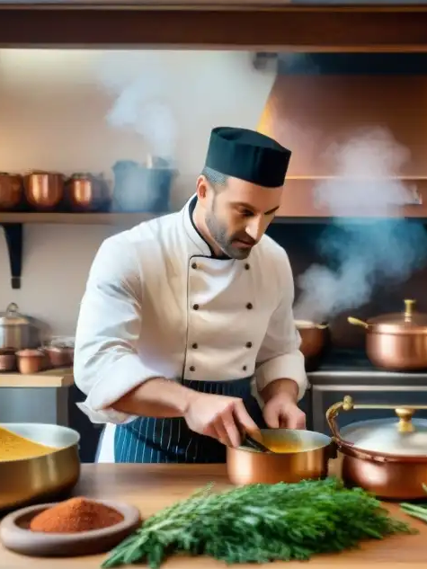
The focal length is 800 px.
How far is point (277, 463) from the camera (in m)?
1.740
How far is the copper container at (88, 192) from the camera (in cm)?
400.0
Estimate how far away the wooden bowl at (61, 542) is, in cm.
147.1
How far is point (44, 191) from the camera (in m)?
3.963
